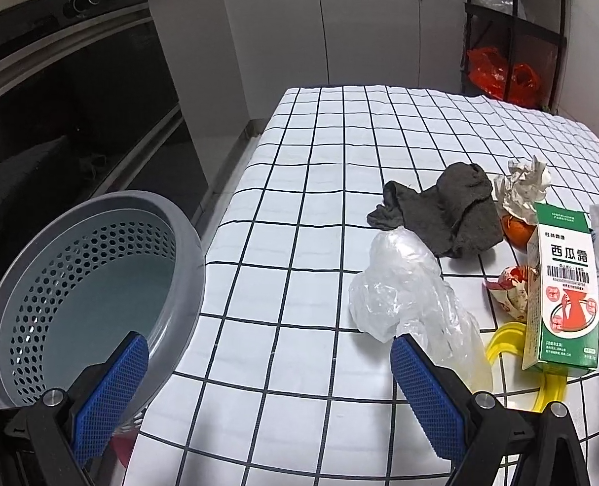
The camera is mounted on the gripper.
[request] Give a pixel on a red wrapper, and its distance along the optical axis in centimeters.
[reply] <514, 291>, 15.8 centimeters
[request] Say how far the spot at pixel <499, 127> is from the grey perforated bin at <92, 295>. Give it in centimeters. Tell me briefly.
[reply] Somewhere around 63.4 centimeters.
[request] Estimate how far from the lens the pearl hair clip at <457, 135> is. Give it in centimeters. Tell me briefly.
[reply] This photo doesn't show any pearl hair clip.
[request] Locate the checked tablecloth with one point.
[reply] <294, 217>
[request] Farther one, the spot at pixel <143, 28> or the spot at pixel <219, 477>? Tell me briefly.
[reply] The spot at pixel <143, 28> is further.
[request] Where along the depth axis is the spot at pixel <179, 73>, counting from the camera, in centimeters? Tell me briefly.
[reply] I'd estimate 65.6 centimeters.
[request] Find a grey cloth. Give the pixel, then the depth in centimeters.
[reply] <447, 212>, 22.6 centimeters
